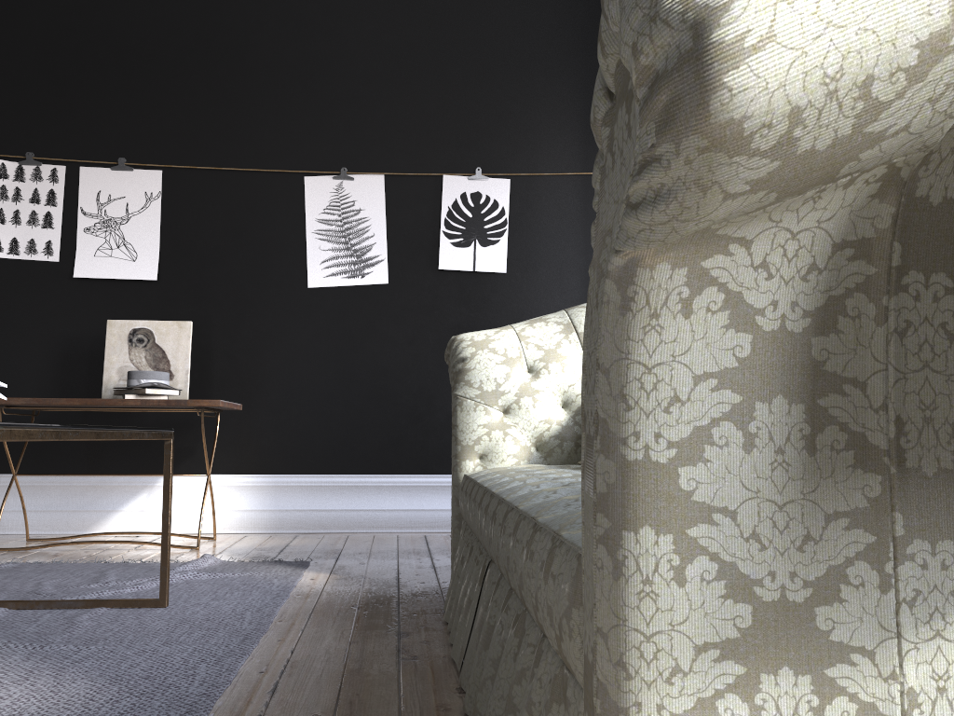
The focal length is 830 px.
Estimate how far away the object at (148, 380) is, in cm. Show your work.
Edge pixels: (124, 387), (177, 389)
True size ≈ 26.5 cm
Apparent size = sqrt((177 - 124)^2 + (389 - 387)^2) = 53 px
Distance = focal length * true size / apparent size = 830 * 26.5 / 53 = 415.0 cm
